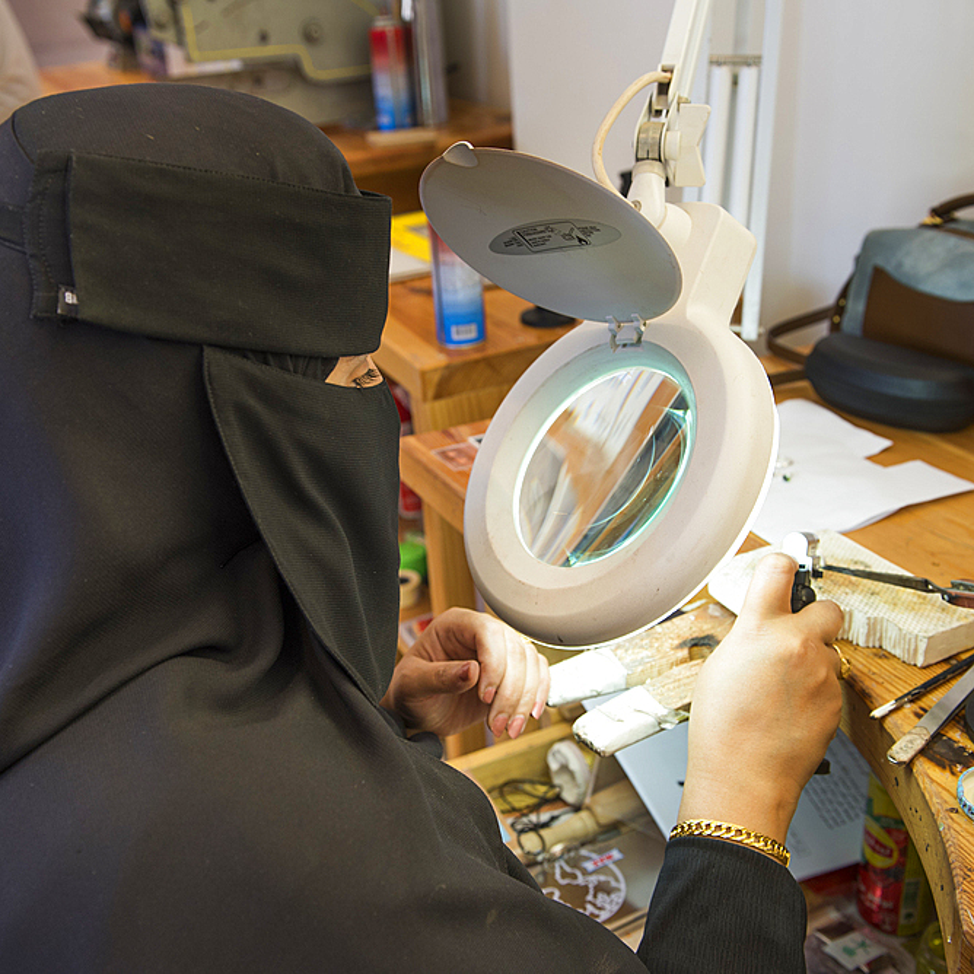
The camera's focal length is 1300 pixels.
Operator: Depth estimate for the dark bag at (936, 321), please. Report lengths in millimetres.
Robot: Around 1046 millimetres.
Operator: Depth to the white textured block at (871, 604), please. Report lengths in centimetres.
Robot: Somewhere near 77.9 centimetres.
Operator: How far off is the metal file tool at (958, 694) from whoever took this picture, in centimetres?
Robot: The depth is 71.9 centimetres.
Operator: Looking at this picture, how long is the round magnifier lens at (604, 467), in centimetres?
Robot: About 12.1 centimetres.
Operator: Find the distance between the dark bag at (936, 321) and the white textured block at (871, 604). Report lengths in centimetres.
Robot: My estimate is 36.1 centimetres.
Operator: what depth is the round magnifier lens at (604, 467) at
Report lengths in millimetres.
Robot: Roughly 702 millimetres from the viewpoint.
